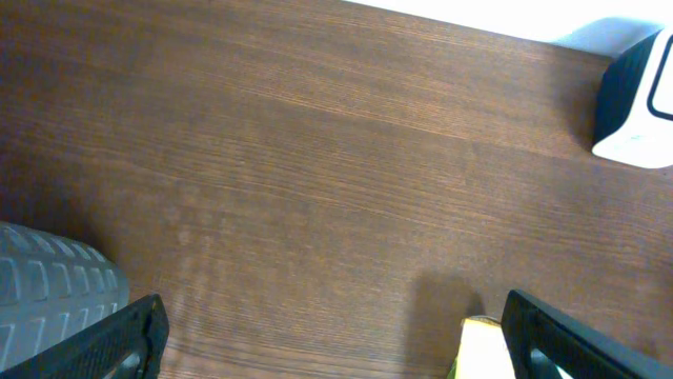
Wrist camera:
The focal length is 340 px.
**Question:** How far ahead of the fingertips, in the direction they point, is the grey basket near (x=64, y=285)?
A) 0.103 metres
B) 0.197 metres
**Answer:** A) 0.103 metres

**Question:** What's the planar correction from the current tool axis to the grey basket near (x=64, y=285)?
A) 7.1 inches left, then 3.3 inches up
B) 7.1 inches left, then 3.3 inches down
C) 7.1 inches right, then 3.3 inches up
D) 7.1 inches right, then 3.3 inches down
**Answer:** B) 7.1 inches left, then 3.3 inches down

